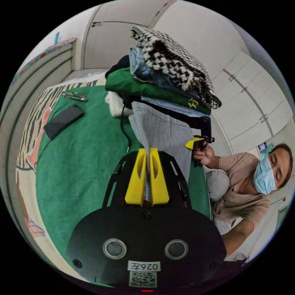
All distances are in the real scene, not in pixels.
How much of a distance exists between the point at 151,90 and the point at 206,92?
220 mm

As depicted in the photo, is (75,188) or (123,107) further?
(123,107)

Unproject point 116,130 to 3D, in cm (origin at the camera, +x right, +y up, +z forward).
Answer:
(-12.4, 7.6, 31.5)

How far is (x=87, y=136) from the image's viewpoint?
0.866 ft

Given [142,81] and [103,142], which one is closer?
[142,81]

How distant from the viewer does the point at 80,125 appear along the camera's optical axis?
10.44 inches

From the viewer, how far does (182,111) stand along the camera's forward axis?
322 millimetres

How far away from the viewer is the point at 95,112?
308 millimetres

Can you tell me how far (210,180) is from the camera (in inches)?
15.51

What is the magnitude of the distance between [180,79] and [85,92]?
17.77 inches

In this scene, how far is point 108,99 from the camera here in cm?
31.8

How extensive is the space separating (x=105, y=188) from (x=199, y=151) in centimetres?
39.5

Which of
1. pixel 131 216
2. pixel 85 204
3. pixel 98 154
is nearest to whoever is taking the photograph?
pixel 131 216

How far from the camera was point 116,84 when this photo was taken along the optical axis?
17.6cm

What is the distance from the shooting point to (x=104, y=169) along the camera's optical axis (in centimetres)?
25.0

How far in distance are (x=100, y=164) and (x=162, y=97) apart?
289 millimetres

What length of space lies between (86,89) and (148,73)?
39.5 cm

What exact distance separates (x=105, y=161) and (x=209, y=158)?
0.437m

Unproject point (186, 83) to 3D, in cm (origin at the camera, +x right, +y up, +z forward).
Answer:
(9.9, 17.6, 17.3)

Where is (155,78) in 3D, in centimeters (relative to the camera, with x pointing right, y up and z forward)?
(1.8, 19.5, 18.6)

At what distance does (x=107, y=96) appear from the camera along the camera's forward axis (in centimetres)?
31.6

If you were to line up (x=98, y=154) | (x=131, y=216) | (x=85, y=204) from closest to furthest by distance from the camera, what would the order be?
(x=131, y=216)
(x=85, y=204)
(x=98, y=154)

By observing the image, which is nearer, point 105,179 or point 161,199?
point 161,199
